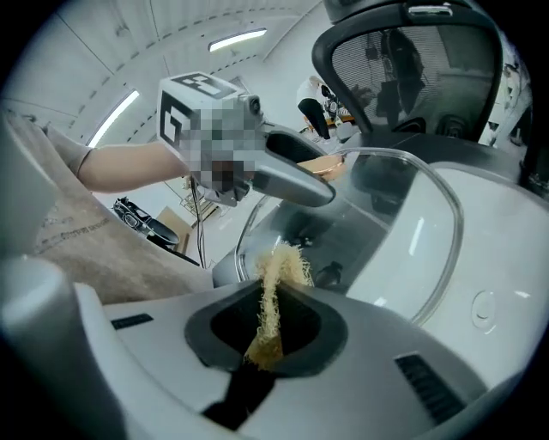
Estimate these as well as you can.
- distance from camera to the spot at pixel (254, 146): 4.3 inches
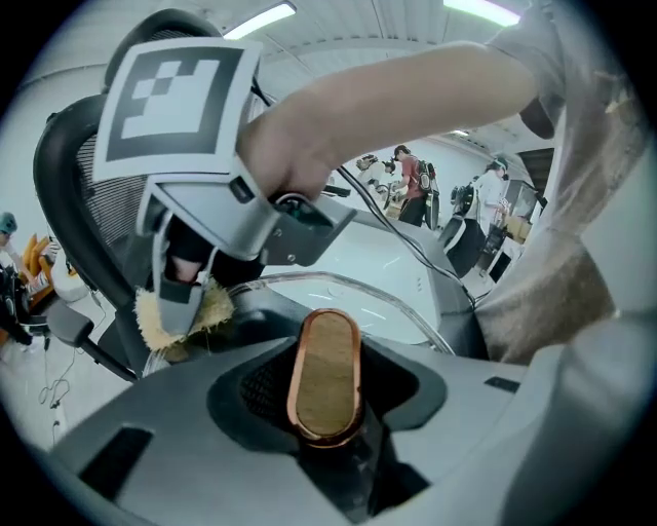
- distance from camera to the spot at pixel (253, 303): 6.9 inches
